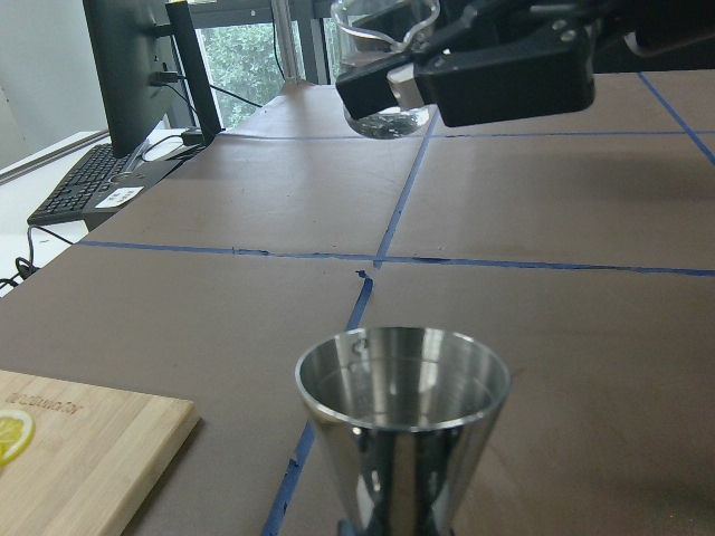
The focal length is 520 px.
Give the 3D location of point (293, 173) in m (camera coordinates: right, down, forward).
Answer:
(-0.100, -0.151, 0.808)

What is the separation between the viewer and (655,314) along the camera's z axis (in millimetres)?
445

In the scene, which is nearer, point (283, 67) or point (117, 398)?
point (117, 398)

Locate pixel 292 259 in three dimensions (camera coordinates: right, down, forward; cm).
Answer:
(-7.4, -1.3, 58.2)

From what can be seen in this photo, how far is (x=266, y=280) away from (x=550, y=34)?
1.329 feet

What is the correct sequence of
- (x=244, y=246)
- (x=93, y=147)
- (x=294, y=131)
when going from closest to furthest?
(x=244, y=246)
(x=294, y=131)
(x=93, y=147)

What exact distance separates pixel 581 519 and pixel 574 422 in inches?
2.87

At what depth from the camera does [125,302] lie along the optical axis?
541 millimetres

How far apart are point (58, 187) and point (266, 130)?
1.558 feet

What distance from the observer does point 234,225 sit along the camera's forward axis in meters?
0.670

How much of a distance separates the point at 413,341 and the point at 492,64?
12.6cm

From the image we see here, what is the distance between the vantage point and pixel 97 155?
1.253 m

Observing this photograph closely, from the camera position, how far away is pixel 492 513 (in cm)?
30.8

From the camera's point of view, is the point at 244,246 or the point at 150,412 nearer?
the point at 150,412

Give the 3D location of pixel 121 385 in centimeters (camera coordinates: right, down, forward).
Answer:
(-19.8, 9.6, 43.4)

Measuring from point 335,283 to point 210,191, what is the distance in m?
0.339

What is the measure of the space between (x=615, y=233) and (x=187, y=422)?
466 millimetres

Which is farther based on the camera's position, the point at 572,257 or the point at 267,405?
the point at 572,257

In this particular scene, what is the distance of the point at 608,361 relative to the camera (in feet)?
1.324

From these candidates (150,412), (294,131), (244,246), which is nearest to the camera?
(150,412)

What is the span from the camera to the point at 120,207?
84.5 centimetres

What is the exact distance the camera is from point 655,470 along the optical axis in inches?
12.63

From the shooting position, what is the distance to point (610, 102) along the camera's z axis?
959mm
